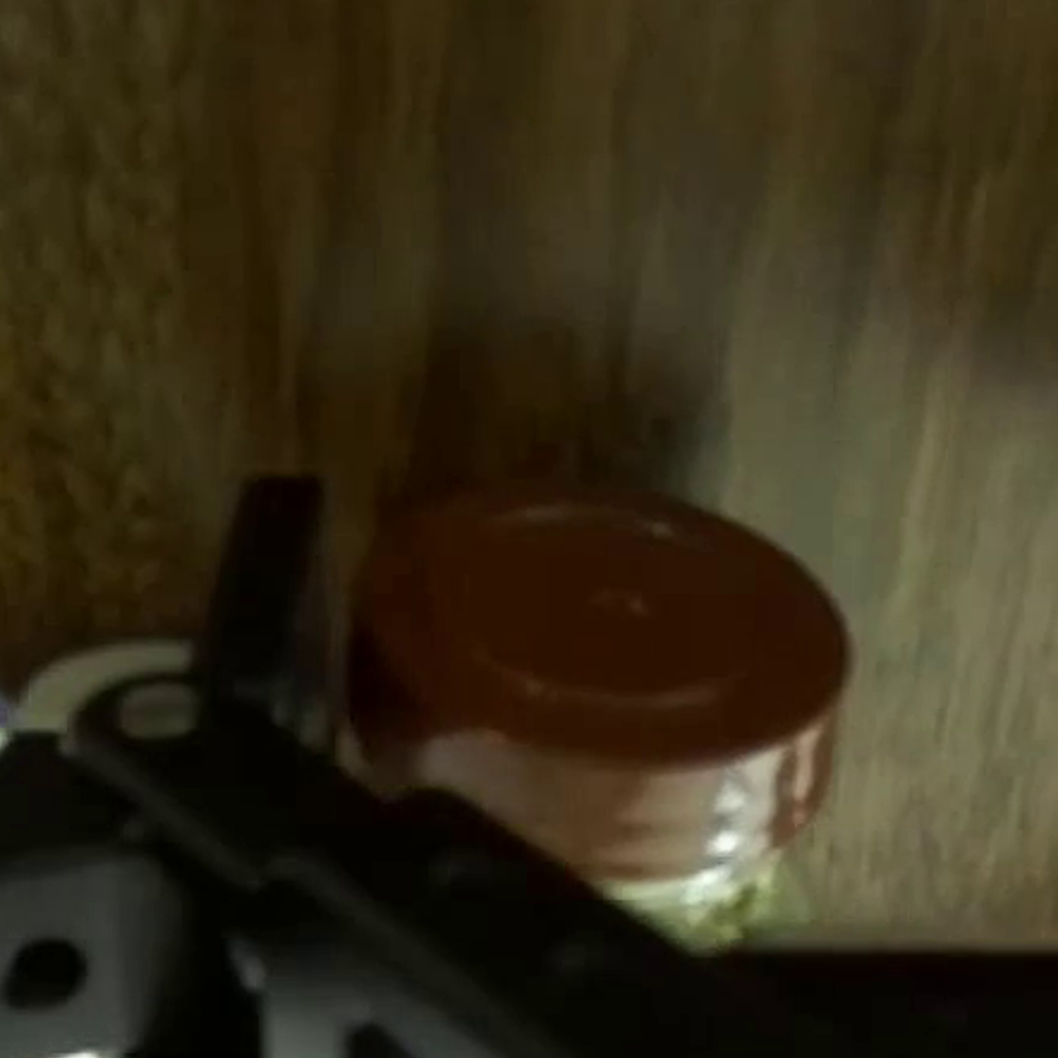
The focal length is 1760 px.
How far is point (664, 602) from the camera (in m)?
0.155
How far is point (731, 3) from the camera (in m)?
0.156
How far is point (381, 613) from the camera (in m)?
0.150
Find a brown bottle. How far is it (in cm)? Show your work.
Position in the image: (597, 621)
Opposite edges: (372, 548), (822, 793)
Apparent span = √((822 − 372)² + (793 − 548)²) = 512 px
Physical span ≈ 4.4 cm
Distance = focal length × physical span ÷ apparent span = 1760 × 4.4 ÷ 512 = 15.1 cm
